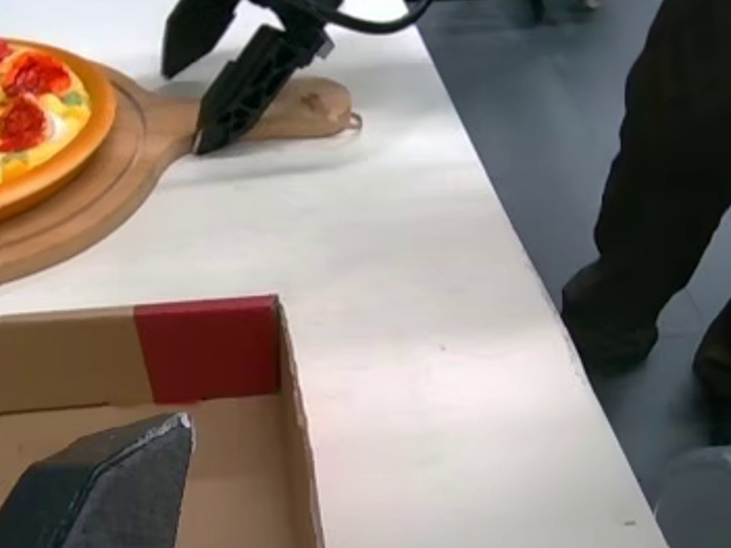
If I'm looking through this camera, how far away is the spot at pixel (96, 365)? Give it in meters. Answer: I'd estimate 0.268m.
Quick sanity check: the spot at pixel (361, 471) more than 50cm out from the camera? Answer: No
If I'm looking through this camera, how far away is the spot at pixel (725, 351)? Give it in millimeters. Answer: Close to 1090mm.
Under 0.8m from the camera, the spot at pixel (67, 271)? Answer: Yes
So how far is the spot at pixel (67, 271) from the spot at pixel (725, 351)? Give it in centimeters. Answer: 96.9cm
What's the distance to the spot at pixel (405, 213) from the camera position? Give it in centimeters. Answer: Close to 38.1cm.
